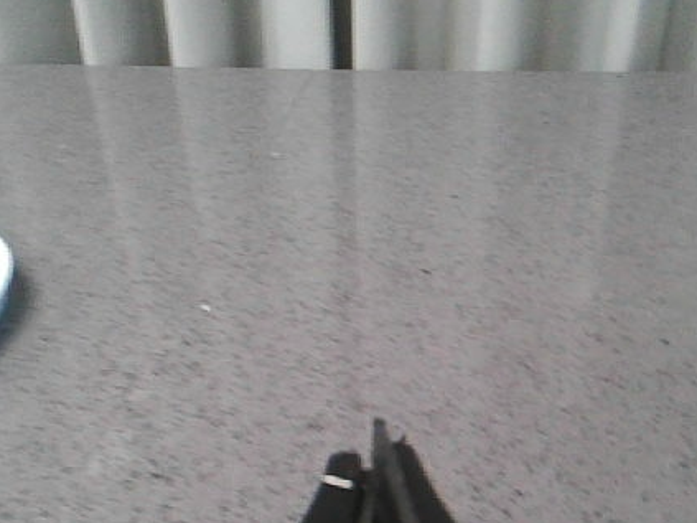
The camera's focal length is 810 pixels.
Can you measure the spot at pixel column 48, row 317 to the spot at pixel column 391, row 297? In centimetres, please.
17.1 centimetres.
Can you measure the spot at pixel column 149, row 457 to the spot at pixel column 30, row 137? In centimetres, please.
38.0 centimetres.
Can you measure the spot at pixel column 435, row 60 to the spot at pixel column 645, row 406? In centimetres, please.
49.3 centimetres.
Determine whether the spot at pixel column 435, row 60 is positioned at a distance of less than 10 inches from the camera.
Nope.
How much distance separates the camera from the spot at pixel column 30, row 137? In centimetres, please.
61.8 centimetres.
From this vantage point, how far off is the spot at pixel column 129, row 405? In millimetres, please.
345 millimetres.
